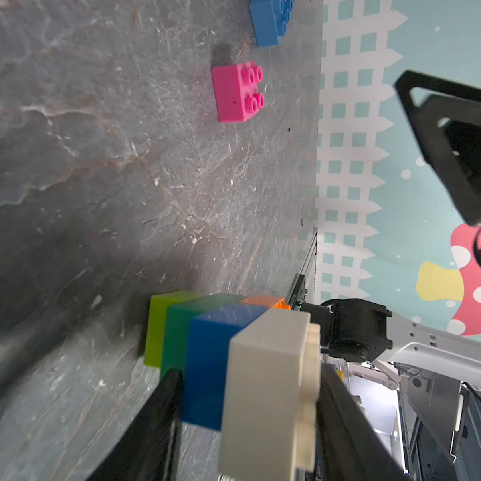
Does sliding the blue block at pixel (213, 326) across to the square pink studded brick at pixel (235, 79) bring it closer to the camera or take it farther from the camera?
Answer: farther
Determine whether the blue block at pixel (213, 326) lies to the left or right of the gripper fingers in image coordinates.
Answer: left
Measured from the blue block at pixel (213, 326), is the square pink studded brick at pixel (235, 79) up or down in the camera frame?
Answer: up
